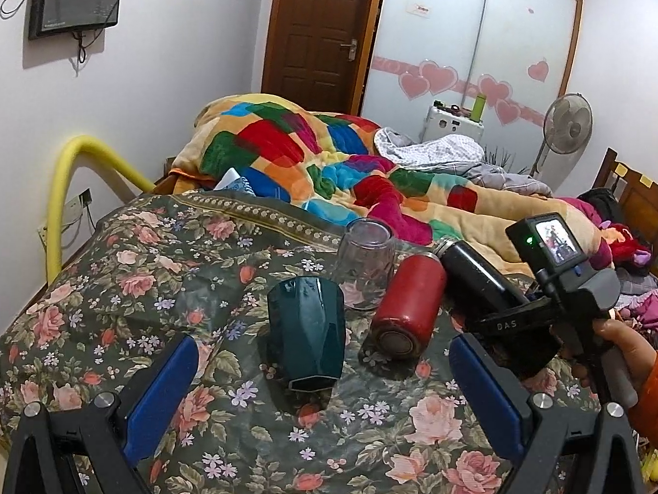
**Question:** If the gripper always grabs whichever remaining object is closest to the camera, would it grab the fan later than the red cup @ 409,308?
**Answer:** Yes.

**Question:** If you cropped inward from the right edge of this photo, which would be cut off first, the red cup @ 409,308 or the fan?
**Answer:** The fan.

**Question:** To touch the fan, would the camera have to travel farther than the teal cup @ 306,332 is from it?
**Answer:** Yes.

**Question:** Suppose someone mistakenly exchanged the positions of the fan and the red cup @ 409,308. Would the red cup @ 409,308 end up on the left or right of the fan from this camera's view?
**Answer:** Right.

